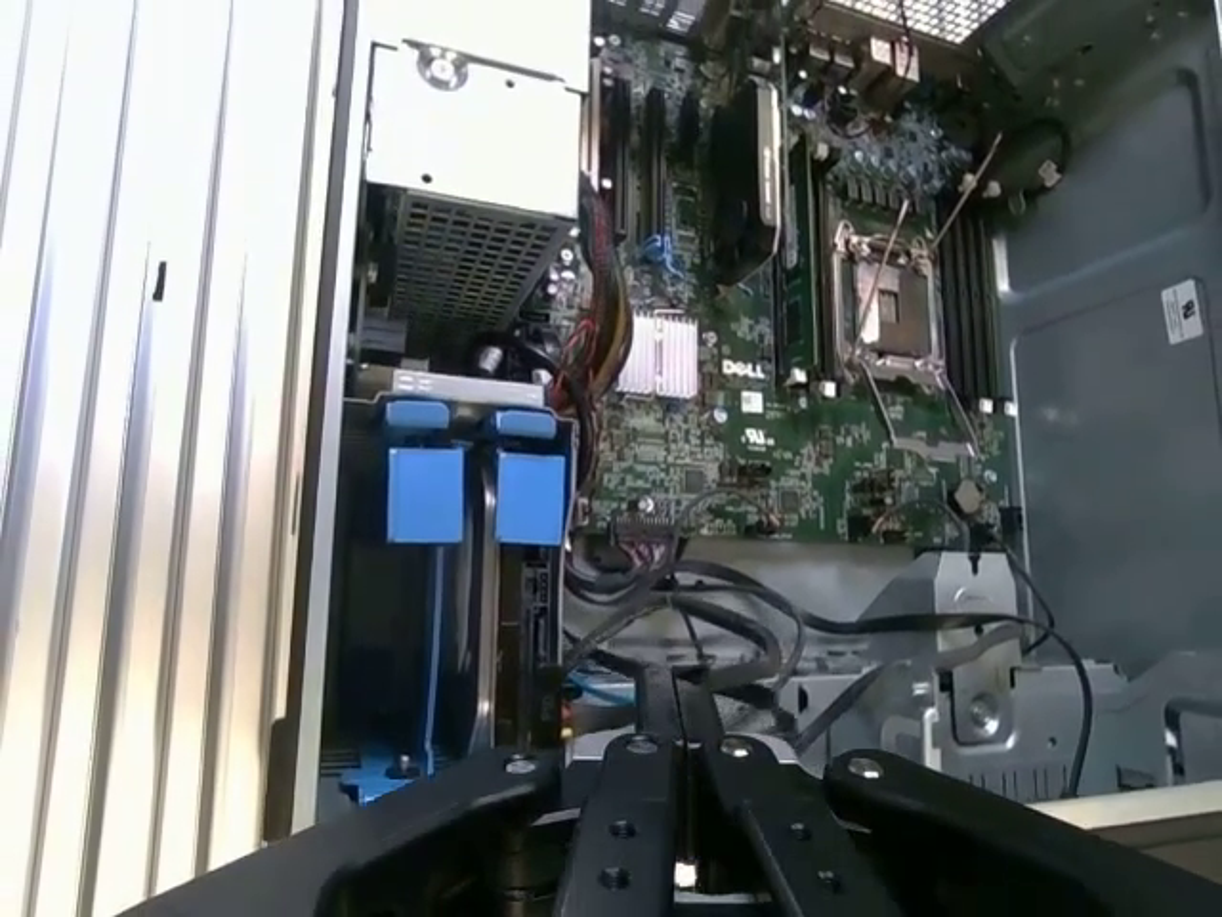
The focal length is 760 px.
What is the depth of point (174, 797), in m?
0.317
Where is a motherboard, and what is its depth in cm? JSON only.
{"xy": [833, 453], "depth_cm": 42.6}
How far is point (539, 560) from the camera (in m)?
0.226
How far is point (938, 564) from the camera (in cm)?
34.2
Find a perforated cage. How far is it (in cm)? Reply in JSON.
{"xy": [468, 262], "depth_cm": 26.0}
